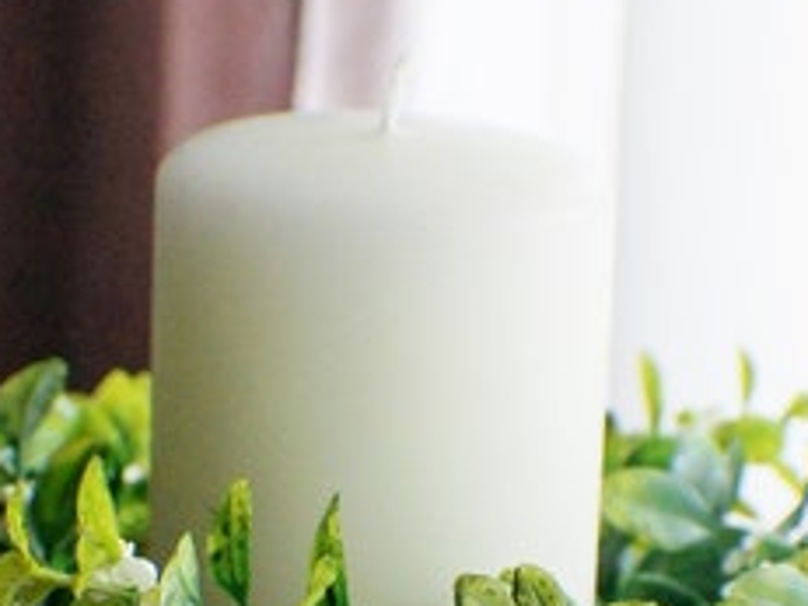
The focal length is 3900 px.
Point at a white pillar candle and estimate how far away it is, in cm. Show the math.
Location: (386, 359)
Edge pixels: (288, 113), (449, 604)
Size in the image = √((449 - 288)² + (604 - 113)²) = 517 px
Real size ≈ 8.6 cm
Depth = focal length × real size / size in the image = 3900 × 8.6 / 517 = 64.9 cm
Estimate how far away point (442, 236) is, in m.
0.639
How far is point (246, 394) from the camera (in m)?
0.650
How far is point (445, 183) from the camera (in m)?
0.646
